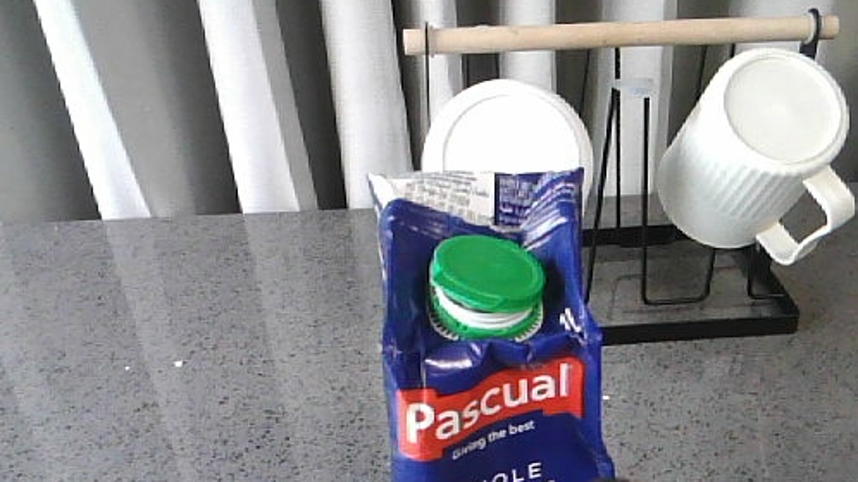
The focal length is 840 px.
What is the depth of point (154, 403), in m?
0.471
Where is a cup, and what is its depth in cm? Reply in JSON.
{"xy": [757, 143], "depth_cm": 42.8}
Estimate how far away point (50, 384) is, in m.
0.485
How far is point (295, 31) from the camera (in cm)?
60.5
